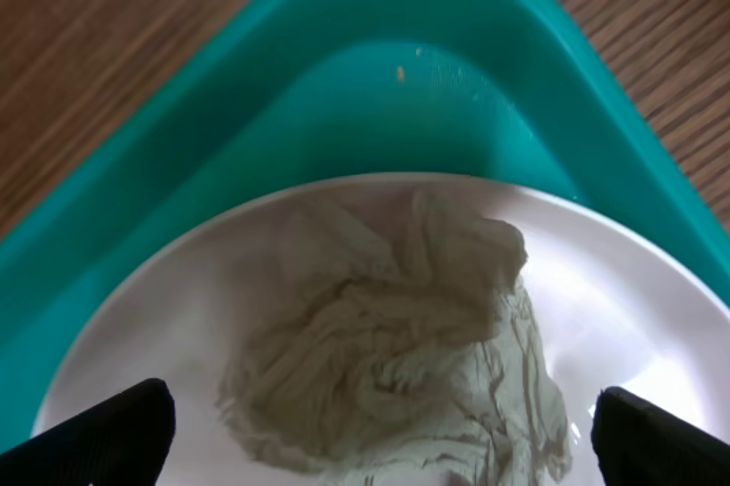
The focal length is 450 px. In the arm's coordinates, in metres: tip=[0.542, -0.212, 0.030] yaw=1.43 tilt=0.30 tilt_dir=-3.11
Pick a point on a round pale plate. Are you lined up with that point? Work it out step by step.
Round pale plate: pixel (643, 333)
Where the gripper would land: (384, 371)
Offset right in the image ≈ 0.062 m
Offset up in the image ≈ 0.012 m
Image right, in the arm's axes = (cos(yaw), sin(yaw)) = (cos(1.43), sin(1.43)) = (0.140, 0.990)
Image up, in the arm's axes = (-sin(yaw), cos(yaw)) = (-0.990, 0.140)
Move = offset right × image right + offset up × image up = 0.062 × (0.140, 0.990) + 0.012 × (-0.990, 0.140) = (-0.003, 0.063) m
Target = tip + move = (0.542, -0.212) + (-0.003, 0.063) = (0.539, -0.149) m
Distance to move = √((-0.003)² + 0.063²) = 0.063 m
Lined up (within 0.02 m)? 0.063 ≥ 0.02, so no
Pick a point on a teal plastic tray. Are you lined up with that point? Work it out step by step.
Teal plastic tray: pixel (336, 88)
Where the gripper would land: (384, 371)
Offset right in the image ≈ -0.014 m
Offset up in the image ≈ 0.070 m
Image right, in the arm's axes = (cos(yaw), sin(yaw)) = (cos(1.43), sin(1.43)) = (0.140, 0.990)
Image up, in the arm's axes = (-sin(yaw), cos(yaw)) = (-0.990, 0.140)
Move = offset right × image right + offset up × image up = -0.014 × (0.140, 0.990) + 0.070 × (-0.990, 0.140) = (-0.071, -0.004) m
Target = tip + move = (0.542, -0.212) + (-0.071, -0.004) = (0.471, -0.216) m
Distance to move = √((-0.071)² + (-0.004)²) = 0.071 m
Lined up (within 0.02 m)? 0.071 ≥ 0.02, so no
